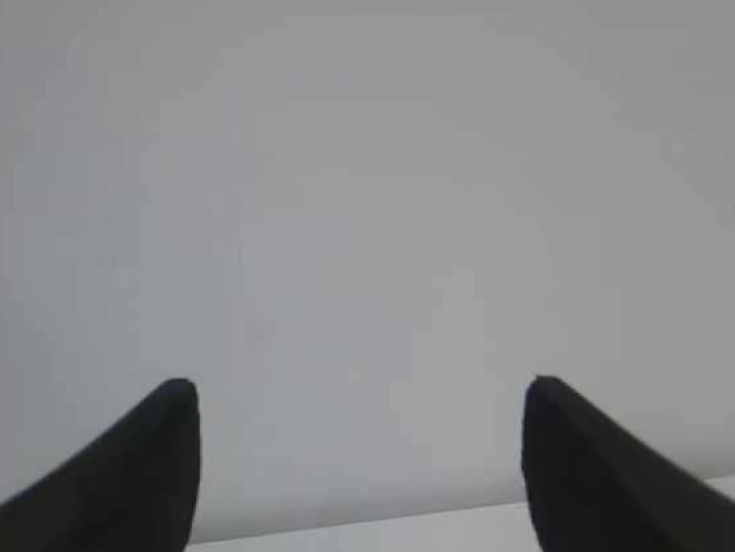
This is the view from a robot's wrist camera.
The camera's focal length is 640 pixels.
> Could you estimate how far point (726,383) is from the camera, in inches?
18.4in.
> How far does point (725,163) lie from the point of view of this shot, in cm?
Roughly 39.0cm.
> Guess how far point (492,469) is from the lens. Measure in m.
Estimated at 0.478m.
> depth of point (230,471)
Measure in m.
I'd say 0.453m.
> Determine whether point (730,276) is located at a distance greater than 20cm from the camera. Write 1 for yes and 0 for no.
1
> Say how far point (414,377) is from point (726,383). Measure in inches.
Roughly 8.8in in a straight line.
